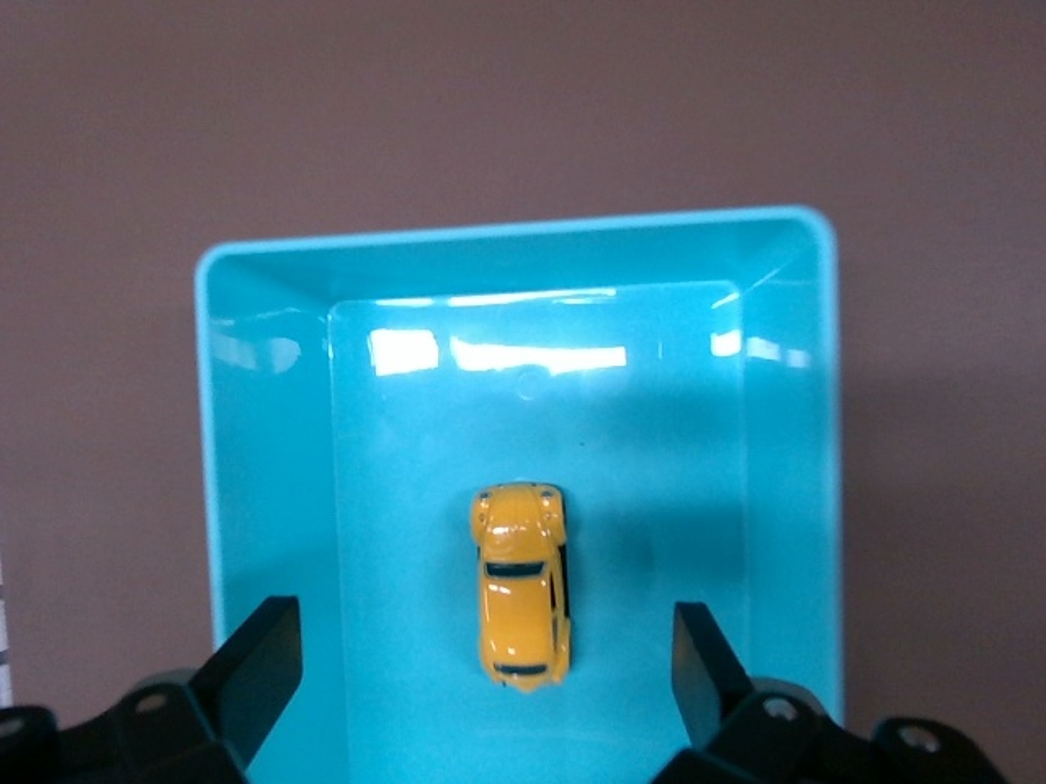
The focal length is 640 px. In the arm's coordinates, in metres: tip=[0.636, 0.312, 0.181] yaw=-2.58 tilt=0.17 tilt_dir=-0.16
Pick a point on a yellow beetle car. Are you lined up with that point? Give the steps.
Yellow beetle car: at (517, 518)
Going straight down, the gripper lands at: (547, 529)
Error right in the image: about -0.015 m
Error up in the image: about 0.006 m
Image right, in the arm's axes = (cos(yaw), sin(yaw)) = (cos(-2.58), sin(-2.58)) = (-0.846, -0.533)
Image up, in the arm's axes = (-sin(yaw), cos(yaw)) = (0.533, -0.846)
Move = error right * image right + error up * image up = -0.015 * (-0.846, -0.533) + 0.006 * (0.533, -0.846) = (0.016, 0.003) m
Target = tip + move = (0.636, 0.312) + (0.016, 0.003) = (0.652, 0.315) m
Distance to move = sqrt(0.016^2 + 0.003^2) = 0.016 m
Lined up (within 0.02 m)? 0.016 < 0.02, so yes
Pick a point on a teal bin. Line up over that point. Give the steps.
Teal bin: at (641, 363)
Going straight down, the gripper lands at: (547, 529)
Error right in the image: about 0.049 m
Error up in the image: about 0.084 m
Image right, in the arm's axes = (cos(yaw), sin(yaw)) = (cos(-2.58), sin(-2.58)) = (-0.846, -0.533)
Image up, in the arm's axes = (-sin(yaw), cos(yaw)) = (0.533, -0.846)
Move = error right * image right + error up * image up = 0.049 * (-0.846, -0.533) + 0.084 * (0.533, -0.846) = (0.003, -0.097) m
Target = tip + move = (0.636, 0.312) + (0.003, -0.097) = (0.639, 0.215) m
Distance to move = sqrt(0.003^2 + (-0.097)^2) = 0.097 m
Lined up before the move (within 0.02 m)? 0.097 >= 0.02, so no
